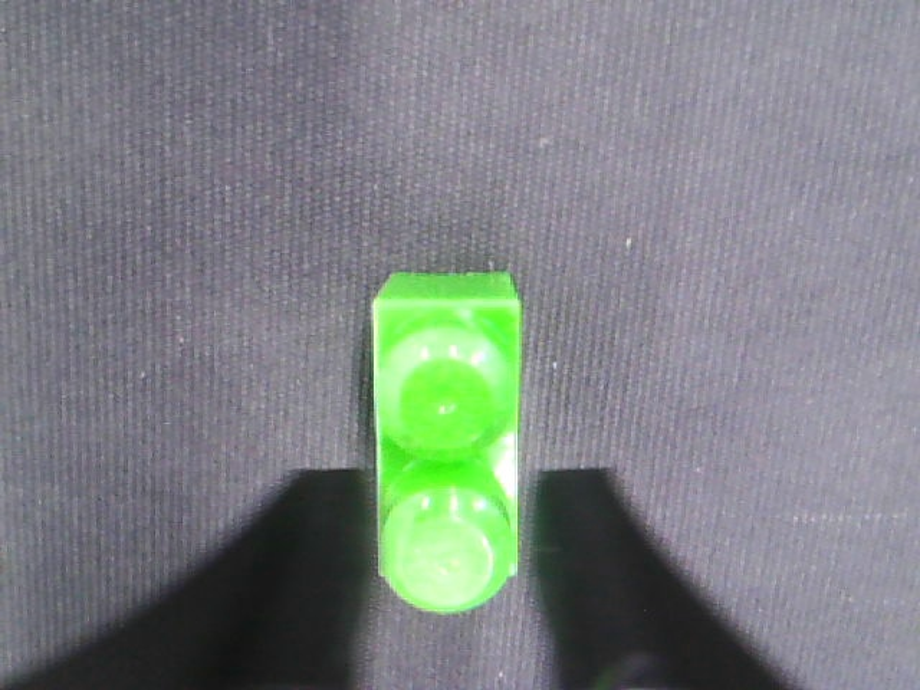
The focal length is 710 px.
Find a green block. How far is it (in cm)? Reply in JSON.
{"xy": [446, 329], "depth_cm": 13.5}
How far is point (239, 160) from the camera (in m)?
0.176
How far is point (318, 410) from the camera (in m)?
0.189
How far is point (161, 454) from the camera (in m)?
0.192
